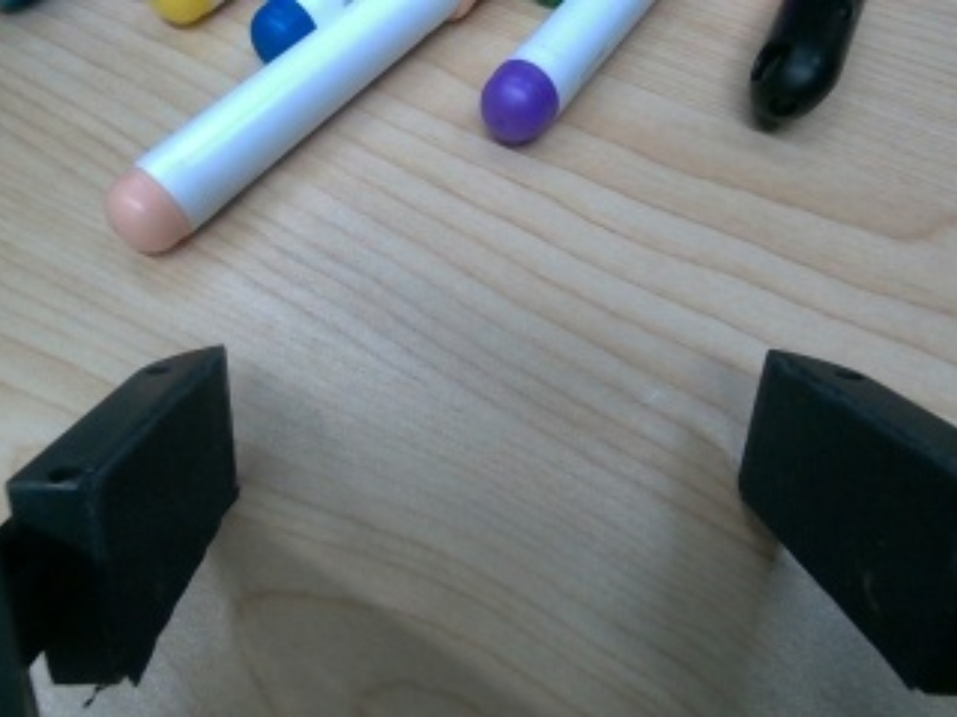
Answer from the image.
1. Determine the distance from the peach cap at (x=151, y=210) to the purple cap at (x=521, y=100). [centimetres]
About 7.2 centimetres.
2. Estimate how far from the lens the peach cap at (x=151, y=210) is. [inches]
About 4.5 inches.
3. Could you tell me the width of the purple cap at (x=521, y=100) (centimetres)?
About 1.5 centimetres.
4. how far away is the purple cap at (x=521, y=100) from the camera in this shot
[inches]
About 4.9 inches.
